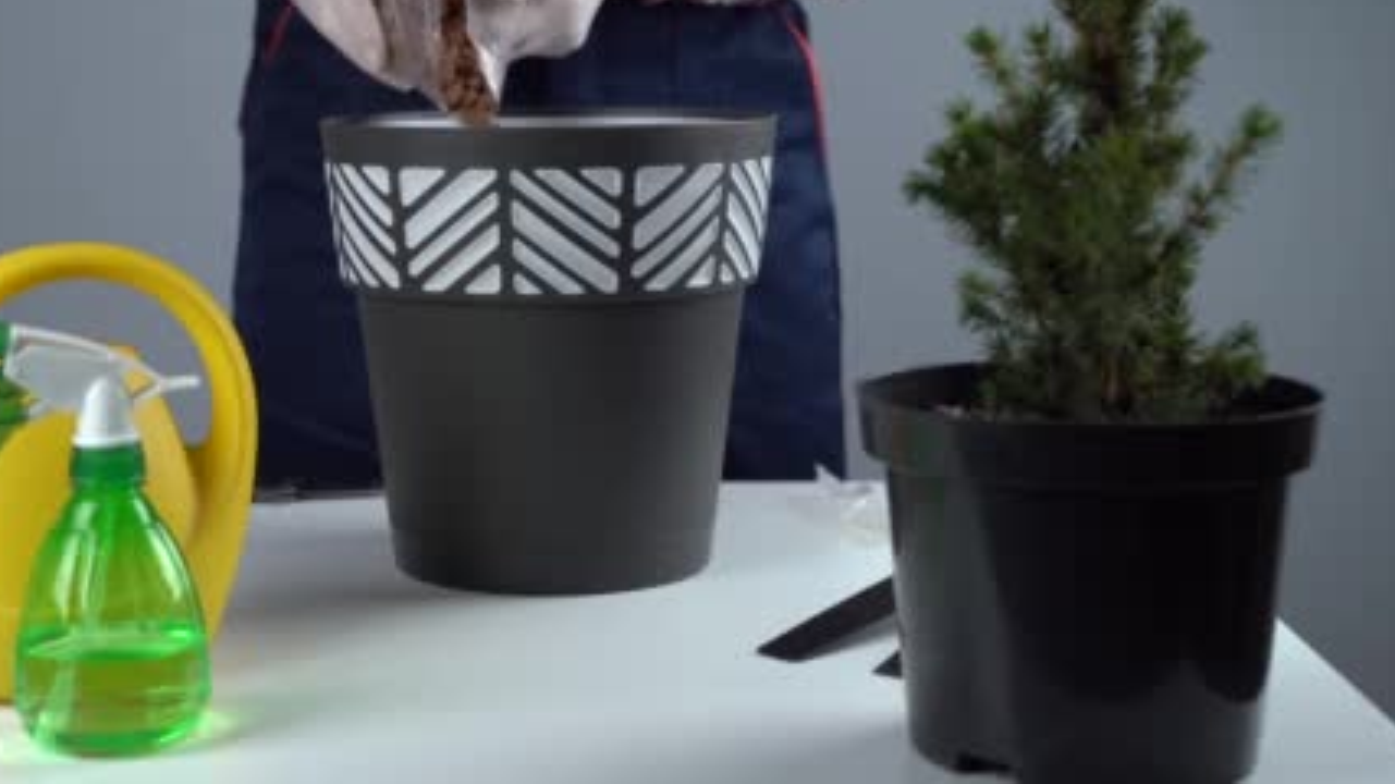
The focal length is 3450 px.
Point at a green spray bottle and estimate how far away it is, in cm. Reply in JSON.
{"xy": [96, 556], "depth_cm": 156.8}
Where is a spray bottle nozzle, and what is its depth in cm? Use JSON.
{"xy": [53, 390], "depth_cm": 160.3}
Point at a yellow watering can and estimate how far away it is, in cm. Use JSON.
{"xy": [4, 514], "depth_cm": 163.8}
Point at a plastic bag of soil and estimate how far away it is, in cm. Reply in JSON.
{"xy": [445, 1], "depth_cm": 211.6}
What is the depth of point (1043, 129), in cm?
152.9
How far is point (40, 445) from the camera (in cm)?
164.0
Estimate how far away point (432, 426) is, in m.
1.874
